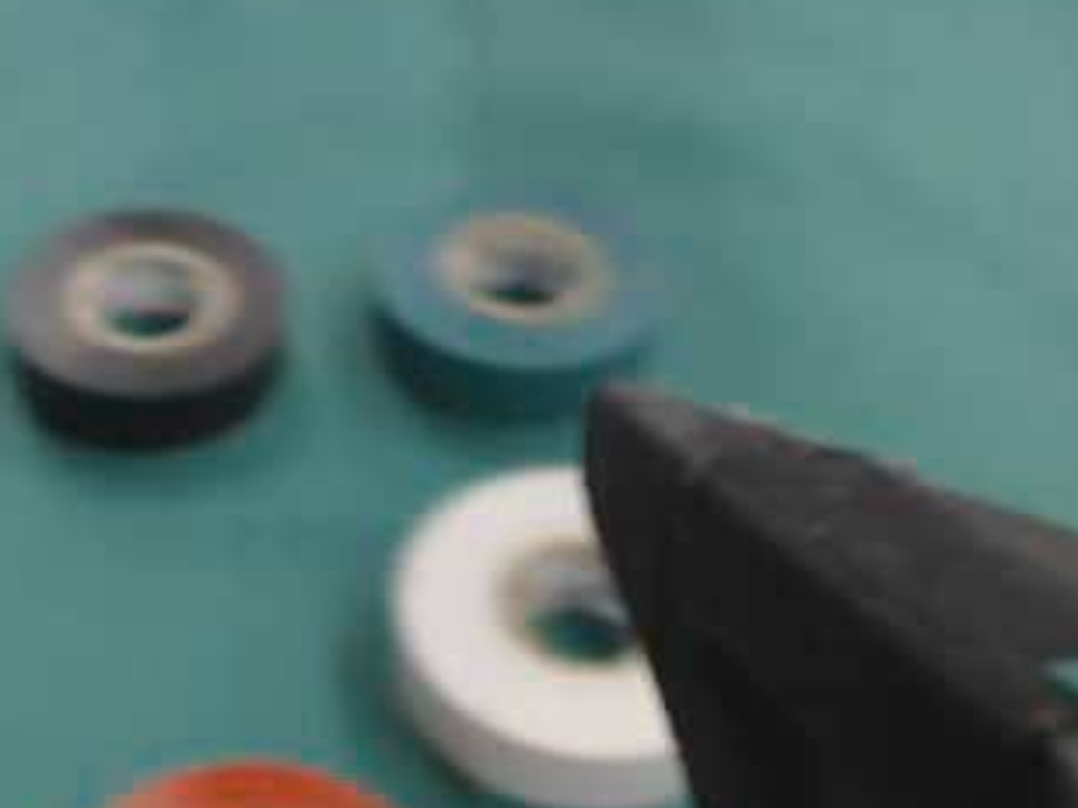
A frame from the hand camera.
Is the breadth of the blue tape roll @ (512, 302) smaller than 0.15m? yes
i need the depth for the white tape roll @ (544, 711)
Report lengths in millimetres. 433mm
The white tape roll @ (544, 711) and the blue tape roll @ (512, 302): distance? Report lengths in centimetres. 13.3cm
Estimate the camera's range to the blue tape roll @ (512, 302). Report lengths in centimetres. 53.8cm
